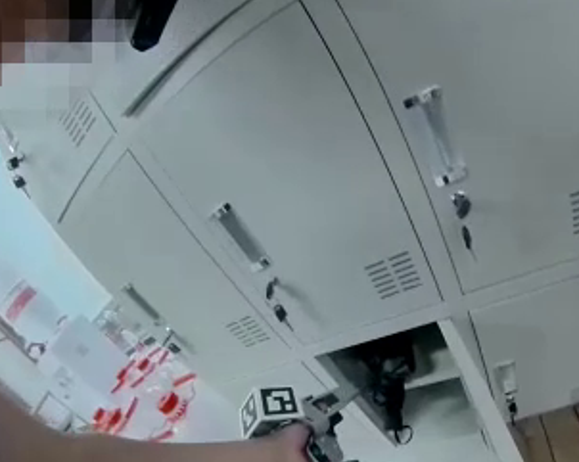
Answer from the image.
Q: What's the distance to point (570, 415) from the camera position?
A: 0.377m
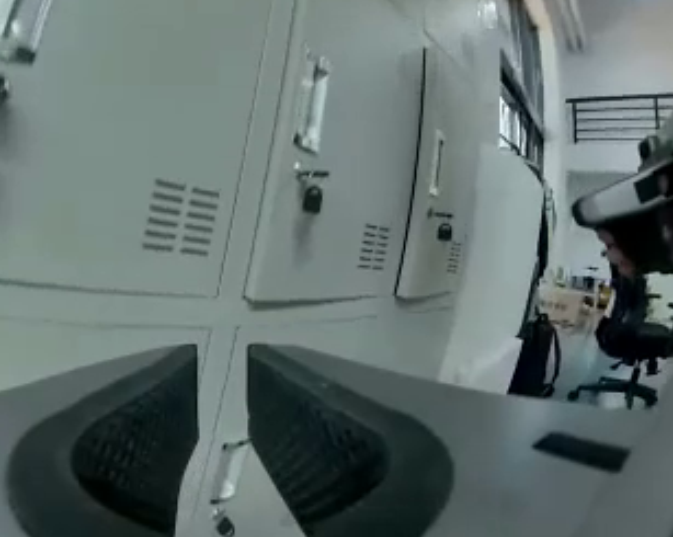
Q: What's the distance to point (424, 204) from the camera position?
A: 0.669m
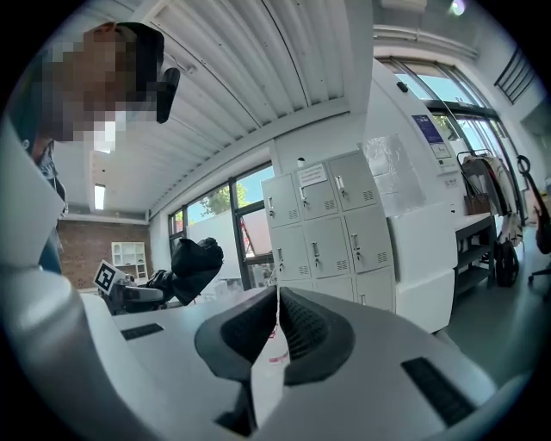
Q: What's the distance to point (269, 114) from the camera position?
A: 1.591m
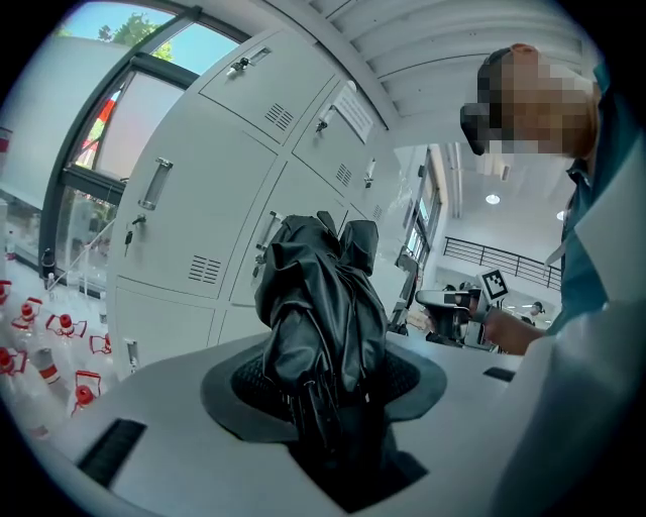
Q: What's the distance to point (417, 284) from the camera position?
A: 2.333m
